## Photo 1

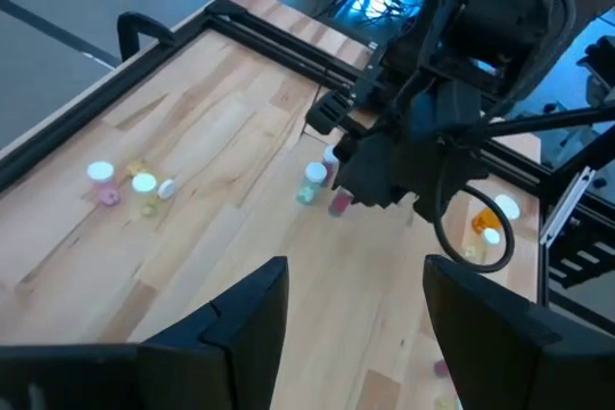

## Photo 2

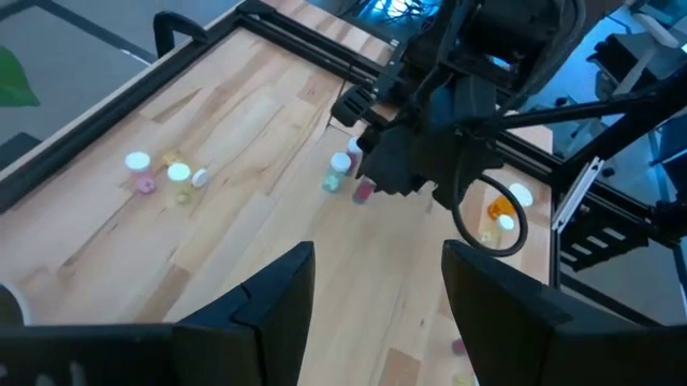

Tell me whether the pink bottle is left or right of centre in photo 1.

Left

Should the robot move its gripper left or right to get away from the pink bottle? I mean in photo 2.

Right

